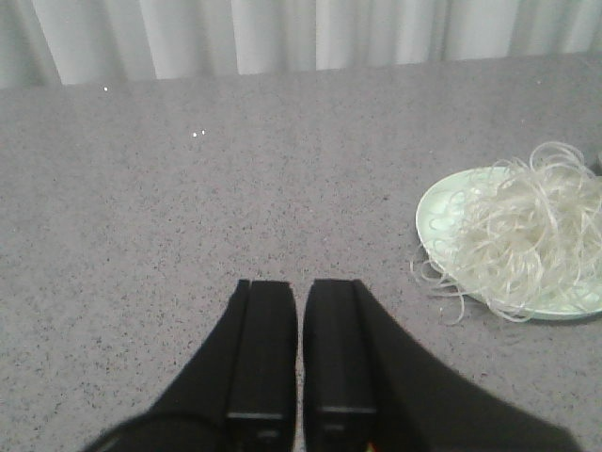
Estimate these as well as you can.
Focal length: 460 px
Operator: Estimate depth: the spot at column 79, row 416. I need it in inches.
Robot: The camera is separated from the spot at column 79, row 416 by 12.6 in.
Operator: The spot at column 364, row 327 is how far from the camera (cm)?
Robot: The camera sees the spot at column 364, row 327 at a depth of 9.4 cm.
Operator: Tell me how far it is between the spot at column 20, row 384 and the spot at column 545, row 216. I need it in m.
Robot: In the real scene, the spot at column 20, row 384 and the spot at column 545, row 216 are separated by 0.408 m, point to point.
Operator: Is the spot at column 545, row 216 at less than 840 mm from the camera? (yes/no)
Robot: Yes
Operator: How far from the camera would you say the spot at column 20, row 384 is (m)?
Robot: The distance between the lens and the spot at column 20, row 384 is 0.341 m.
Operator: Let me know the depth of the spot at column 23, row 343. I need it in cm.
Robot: The z-distance from the camera to the spot at column 23, row 343 is 36.9 cm.
